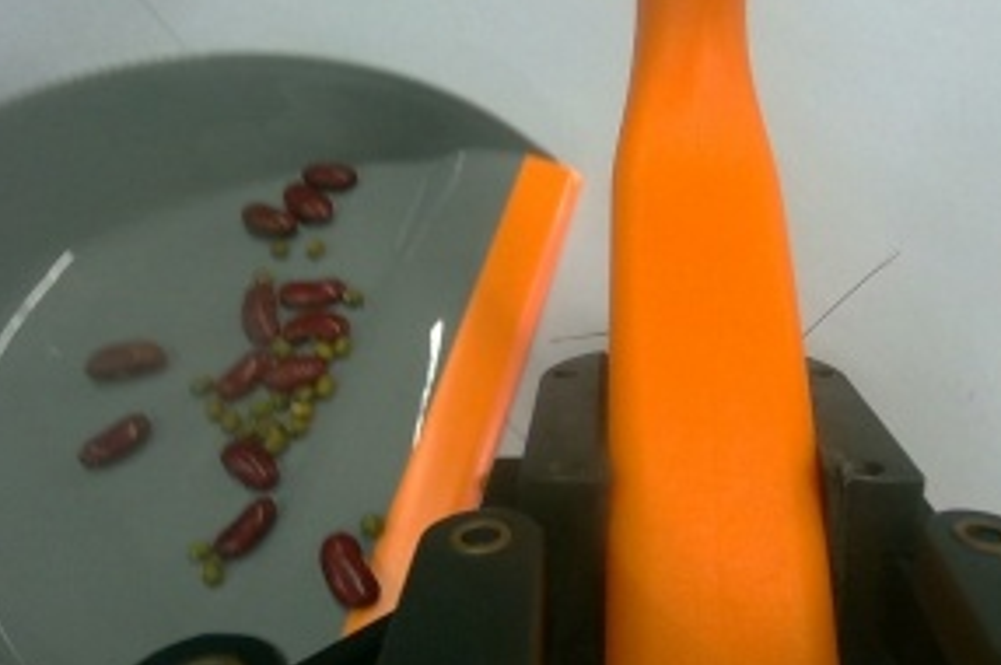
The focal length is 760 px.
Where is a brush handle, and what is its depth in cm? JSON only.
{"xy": [719, 631], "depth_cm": 7.4}
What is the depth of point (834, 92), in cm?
22.9
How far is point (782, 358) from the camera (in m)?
0.089
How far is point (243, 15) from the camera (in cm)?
25.5
